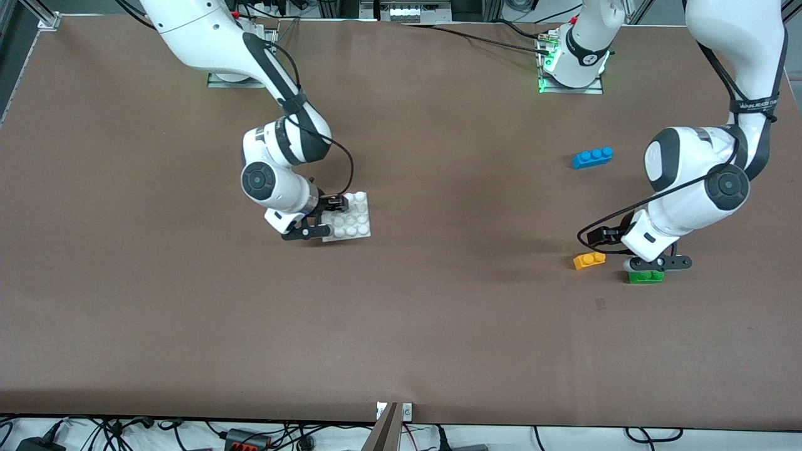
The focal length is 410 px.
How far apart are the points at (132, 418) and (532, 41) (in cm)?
152.7
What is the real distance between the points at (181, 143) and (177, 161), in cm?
6.0
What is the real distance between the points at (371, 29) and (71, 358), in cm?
123.8
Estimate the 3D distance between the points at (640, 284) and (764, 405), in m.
0.382
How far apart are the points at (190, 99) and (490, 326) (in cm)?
110.4
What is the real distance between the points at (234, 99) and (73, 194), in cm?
51.8
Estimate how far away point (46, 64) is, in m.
1.296
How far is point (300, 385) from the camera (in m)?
0.984
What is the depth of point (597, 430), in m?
0.959
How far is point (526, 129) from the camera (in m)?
1.212
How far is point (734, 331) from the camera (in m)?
1.025
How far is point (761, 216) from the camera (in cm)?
112.4
